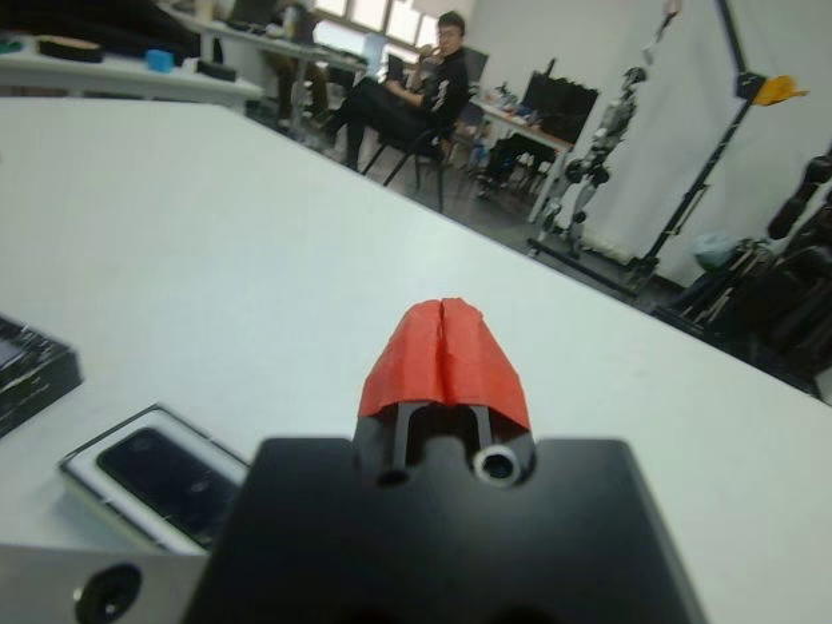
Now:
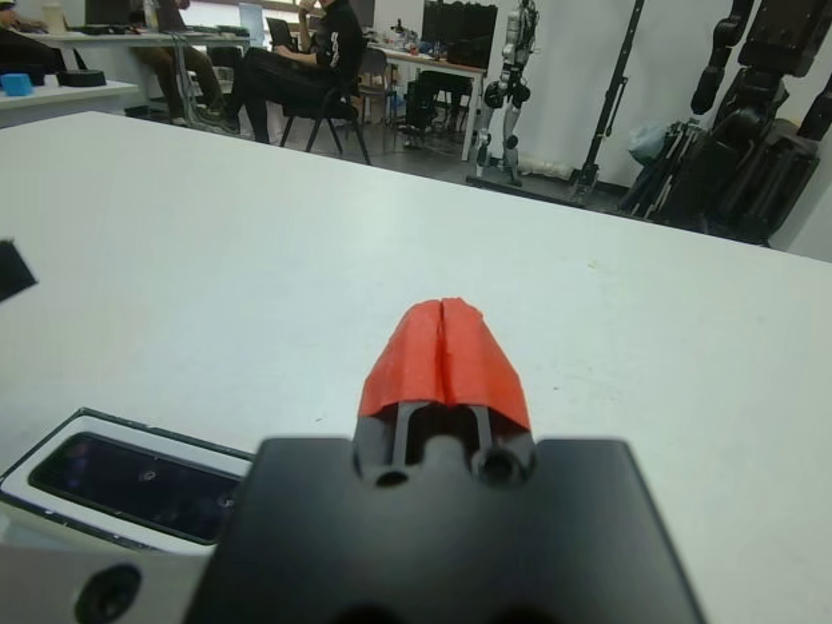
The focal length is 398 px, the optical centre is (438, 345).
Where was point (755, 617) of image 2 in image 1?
out of view
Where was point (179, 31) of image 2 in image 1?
[308, 46]
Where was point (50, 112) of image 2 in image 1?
[180, 95]
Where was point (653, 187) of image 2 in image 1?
[710, 294]
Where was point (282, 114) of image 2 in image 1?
[376, 140]
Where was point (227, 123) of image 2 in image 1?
[326, 136]
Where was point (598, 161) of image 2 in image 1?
[661, 255]
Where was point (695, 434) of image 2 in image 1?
[706, 586]
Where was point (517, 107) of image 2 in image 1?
[594, 186]
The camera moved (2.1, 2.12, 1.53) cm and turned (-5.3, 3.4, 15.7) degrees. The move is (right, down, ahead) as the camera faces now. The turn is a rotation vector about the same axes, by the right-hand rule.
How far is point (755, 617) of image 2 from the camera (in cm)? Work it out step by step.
Match in image 1: out of view, so can't triangulate
Depth by eye ≈ 16.7 cm
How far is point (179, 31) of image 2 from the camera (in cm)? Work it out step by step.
Match in image 1: (308, 46)
Lens distortion: small
Without the rotation = (308, 46) rotated by (5.3, -3.4, -15.7) degrees = (180, 31)
Disparity in x = 180 − 179 = 1 px, too small to triangulate
Depth by eye ≈ 278.2 cm
